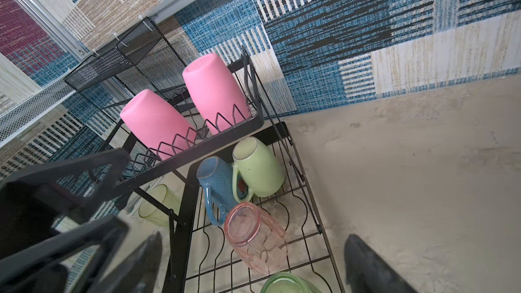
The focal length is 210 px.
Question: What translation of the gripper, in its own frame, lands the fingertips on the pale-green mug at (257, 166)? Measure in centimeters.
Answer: Right by 0.6 cm, down by 14.7 cm, forward by 26.6 cm

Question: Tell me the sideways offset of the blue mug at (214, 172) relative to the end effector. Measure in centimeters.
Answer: Left by 7.9 cm

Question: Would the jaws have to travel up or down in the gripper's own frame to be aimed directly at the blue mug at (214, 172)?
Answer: Down

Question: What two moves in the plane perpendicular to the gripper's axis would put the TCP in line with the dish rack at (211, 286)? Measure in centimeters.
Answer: Left by 7.8 cm, down by 32.3 cm

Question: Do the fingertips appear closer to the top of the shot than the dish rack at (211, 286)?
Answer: Yes

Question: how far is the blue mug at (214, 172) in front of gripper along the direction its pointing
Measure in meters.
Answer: 0.269 m

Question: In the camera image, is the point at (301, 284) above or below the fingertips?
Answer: Below

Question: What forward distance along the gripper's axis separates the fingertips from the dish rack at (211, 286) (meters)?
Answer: 0.161 m

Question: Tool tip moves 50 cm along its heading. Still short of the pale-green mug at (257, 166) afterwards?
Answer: No

